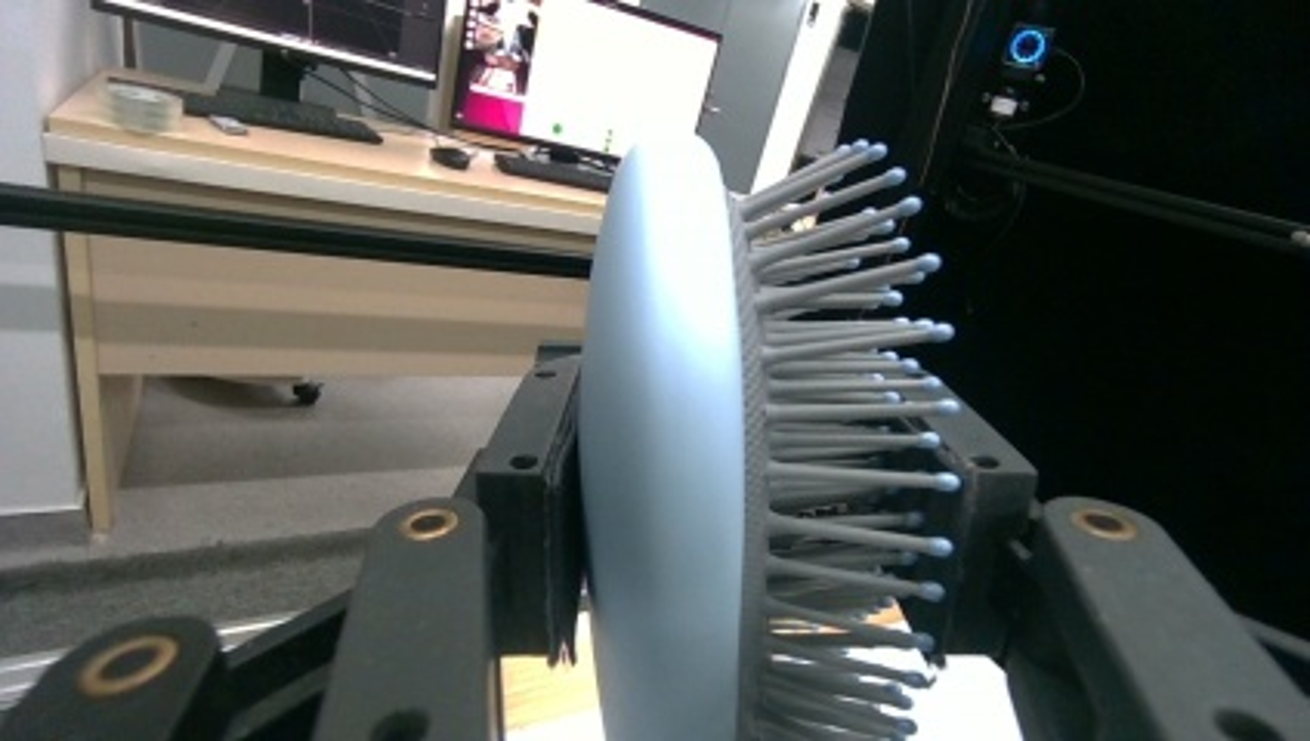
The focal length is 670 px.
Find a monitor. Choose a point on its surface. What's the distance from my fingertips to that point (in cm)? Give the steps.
Where the fingertips would meet: pixel (713, 414), depth: about 11.4 cm
Monitor: pixel (585, 72), depth: about 156.9 cm
Forward = object depth - fingertip depth = 156.9 - 11.4 = 145.5 cm
Right of the fingertips: about -17.7 cm
Down from the fingertips: about -70.7 cm
Straight-line distance = sqrt(forward^2 + right^2 + down^2) = sqrt(145.5^2 + (-17.7)^2 + (-70.7)^2) = 162.7 cm
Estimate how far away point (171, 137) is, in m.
1.026
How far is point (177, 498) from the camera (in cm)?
135.1
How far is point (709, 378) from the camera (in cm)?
6.9
